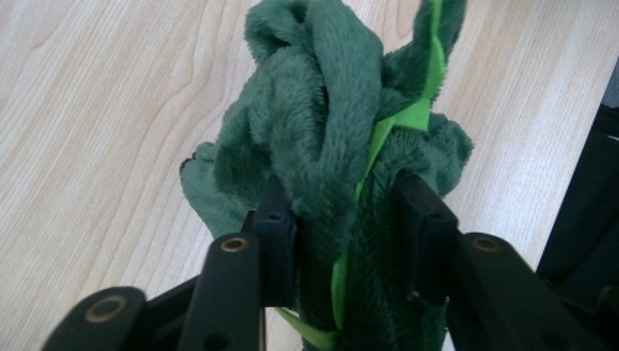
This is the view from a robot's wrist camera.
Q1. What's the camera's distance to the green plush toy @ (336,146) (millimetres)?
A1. 81 millimetres

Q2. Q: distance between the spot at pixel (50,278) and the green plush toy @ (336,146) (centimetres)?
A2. 22.6 centimetres

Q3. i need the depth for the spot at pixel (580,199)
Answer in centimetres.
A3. 26.1 centimetres

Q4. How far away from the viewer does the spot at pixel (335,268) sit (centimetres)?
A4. 8.5 centimetres

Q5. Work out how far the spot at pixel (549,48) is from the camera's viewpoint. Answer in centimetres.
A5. 20.5 centimetres

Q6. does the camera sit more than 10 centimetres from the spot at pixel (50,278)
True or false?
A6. true

